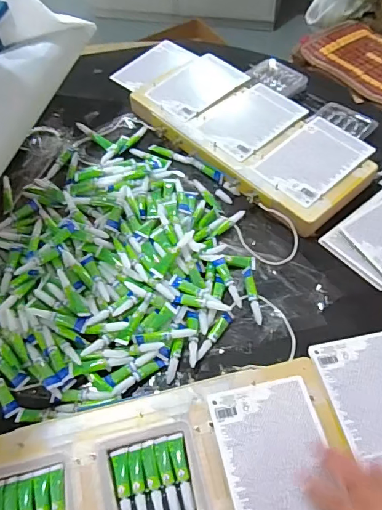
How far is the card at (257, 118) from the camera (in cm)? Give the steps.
Edges: (192, 130), (307, 111)
Physical size ≈ 20.3 cm
Size in pixels = √((307 − 192)² + (130 − 111)²) = 117 px
Focal length ≈ 440 px
Distance = focal length × physical size / size in pixels = 440 × 20.3 / 117 = 76.3 cm
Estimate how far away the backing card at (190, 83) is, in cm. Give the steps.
Edges: (161, 110), (229, 64)
Physical size ≈ 15.4 cm
Size in pixels = √((229 − 161)² + (110 − 64)²) = 82 px
Distance = focal length × physical size / size in pixels = 440 × 15.4 / 82 = 82.6 cm
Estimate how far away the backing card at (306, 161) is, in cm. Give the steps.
Edges: (253, 173), (375, 150)
Physical size ≈ 19.7 cm
Size in pixels = √((375 − 253)² + (173 − 150)²) = 124 px
Distance = focal length × physical size / size in pixels = 440 × 19.7 / 124 = 69.9 cm
